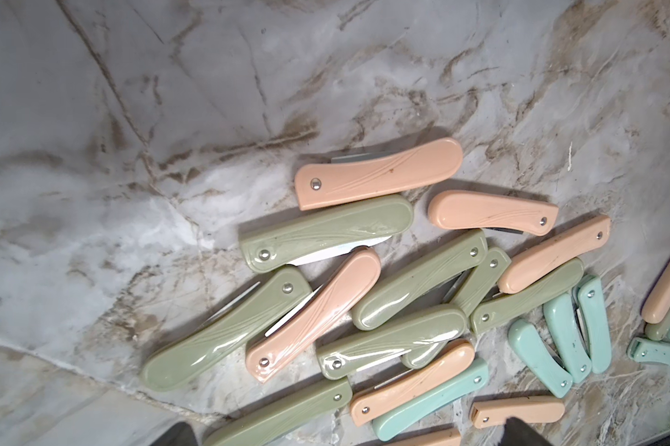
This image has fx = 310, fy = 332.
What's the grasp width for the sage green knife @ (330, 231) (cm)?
~2.6 centimeters
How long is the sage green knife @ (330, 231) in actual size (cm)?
~9.6 centimeters
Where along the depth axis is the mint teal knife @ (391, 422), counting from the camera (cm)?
~21.9 centimeters
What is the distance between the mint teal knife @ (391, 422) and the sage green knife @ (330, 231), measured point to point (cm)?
~13.9 centimeters
